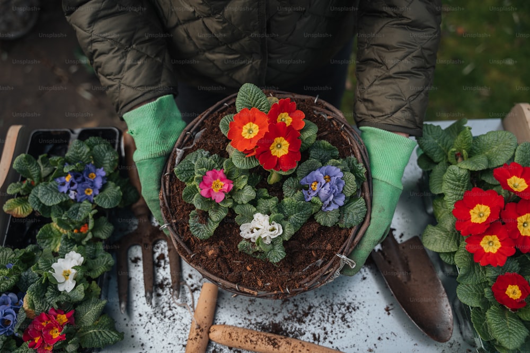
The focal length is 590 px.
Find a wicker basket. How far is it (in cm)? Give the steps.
Pixel: (325, 268)
Endpoints: (161, 201), (370, 199)
Apparent size = sqrt((370 - 161)^2 + (201 - 199)^2) = 209 px
Physical size: about 29.4 cm
Depth = focal length * physical size / apparent size = 590 * 29.4 / 209 = 83.0 cm
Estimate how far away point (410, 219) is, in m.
0.989
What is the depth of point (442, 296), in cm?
92.0
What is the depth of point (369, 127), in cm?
88.6
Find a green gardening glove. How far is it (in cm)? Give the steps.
Pixel: (383, 188)
Endpoints: (353, 274), (393, 133)
Apparent size = sqrt((393 - 353)^2 + (274 - 133)^2) = 147 px
Physical size: about 21.7 cm
Depth = focal length * physical size / apparent size = 590 * 21.7 / 147 = 87.1 cm
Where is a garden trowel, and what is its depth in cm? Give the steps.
Pixel: (416, 285)
Endpoints: (387, 236), (448, 339)
Apparent size = sqrt((448 - 387)^2 + (339 - 236)^2) = 120 px
Physical size: about 18.7 cm
Depth = focal length * physical size / apparent size = 590 * 18.7 / 120 = 91.9 cm
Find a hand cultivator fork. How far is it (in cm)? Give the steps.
Pixel: (143, 240)
Endpoints: (125, 132), (151, 304)
Apparent size = sqrt((151 - 125)^2 + (304 - 132)^2) = 174 px
Physical size: about 28.0 cm
Depth = focal length * physical size / apparent size = 590 * 28.0 / 174 = 94.9 cm
